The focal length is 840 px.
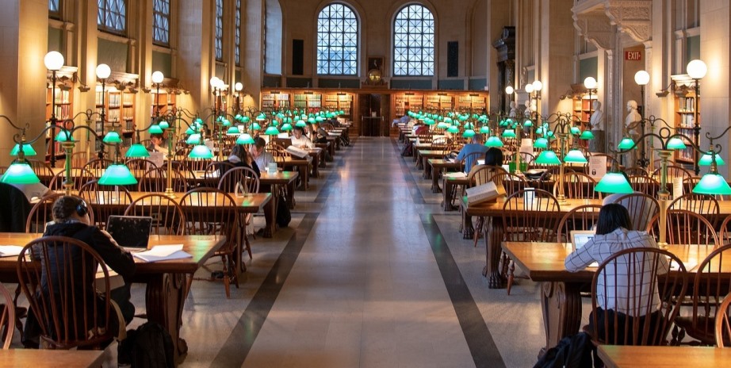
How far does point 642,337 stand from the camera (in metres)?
4.12

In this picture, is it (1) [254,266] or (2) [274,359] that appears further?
(1) [254,266]

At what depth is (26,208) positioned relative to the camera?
691cm

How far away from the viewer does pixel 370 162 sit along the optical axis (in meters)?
22.1

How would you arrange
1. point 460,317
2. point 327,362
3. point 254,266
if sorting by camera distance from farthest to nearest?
point 254,266 > point 460,317 > point 327,362

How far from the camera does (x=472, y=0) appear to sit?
3916cm

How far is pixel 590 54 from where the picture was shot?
2041 centimetres

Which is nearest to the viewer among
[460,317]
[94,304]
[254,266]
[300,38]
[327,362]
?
[94,304]

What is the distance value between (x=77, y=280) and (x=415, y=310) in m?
2.90

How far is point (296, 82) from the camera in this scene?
130 feet

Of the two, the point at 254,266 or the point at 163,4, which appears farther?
the point at 163,4

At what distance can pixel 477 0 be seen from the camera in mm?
39000

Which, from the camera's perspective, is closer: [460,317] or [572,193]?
[460,317]

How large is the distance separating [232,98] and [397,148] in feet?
20.5

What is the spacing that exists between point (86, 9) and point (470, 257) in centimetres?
955

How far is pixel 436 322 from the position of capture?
6051 millimetres

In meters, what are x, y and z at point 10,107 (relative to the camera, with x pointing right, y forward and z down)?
(-4.83, 11.45, -1.04)

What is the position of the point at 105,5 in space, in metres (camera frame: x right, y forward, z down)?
(-5.22, 16.91, -3.58)

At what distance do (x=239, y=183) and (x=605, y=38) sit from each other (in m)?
11.8

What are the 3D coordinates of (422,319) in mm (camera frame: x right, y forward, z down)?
(419, 6129, 985)

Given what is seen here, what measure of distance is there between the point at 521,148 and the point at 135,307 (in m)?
8.46

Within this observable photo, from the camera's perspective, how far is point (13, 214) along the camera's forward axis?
682 cm

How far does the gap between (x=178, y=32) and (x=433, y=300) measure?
1765 cm
